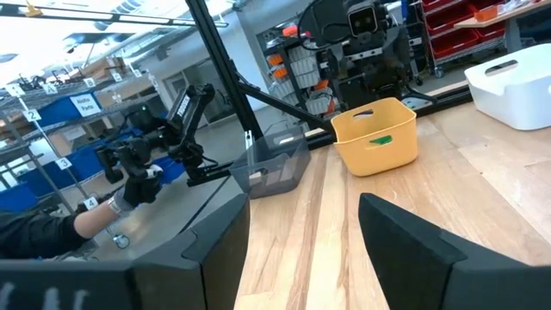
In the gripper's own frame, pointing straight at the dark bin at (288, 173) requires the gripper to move down.
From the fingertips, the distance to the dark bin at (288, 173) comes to 0.448 metres.
